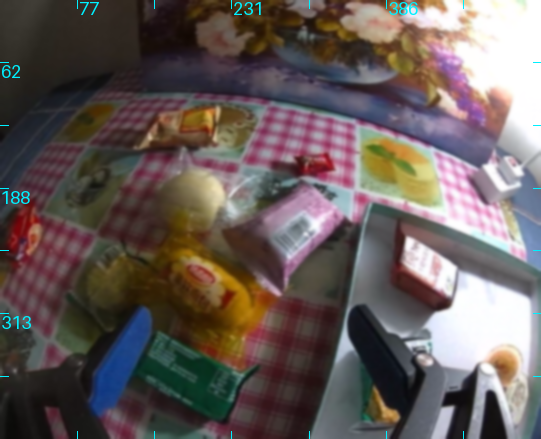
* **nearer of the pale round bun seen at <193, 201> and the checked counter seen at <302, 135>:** the pale round bun
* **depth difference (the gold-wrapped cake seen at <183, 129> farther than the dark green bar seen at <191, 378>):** 119 mm
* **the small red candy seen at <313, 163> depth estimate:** 255 mm
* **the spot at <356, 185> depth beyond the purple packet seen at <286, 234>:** 85 mm
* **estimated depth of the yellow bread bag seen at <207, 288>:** 154 mm
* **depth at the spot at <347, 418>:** 142 mm
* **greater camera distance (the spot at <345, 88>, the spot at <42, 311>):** the spot at <345, 88>
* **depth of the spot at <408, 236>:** 201 mm
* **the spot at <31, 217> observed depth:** 190 mm
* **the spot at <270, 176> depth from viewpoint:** 264 mm
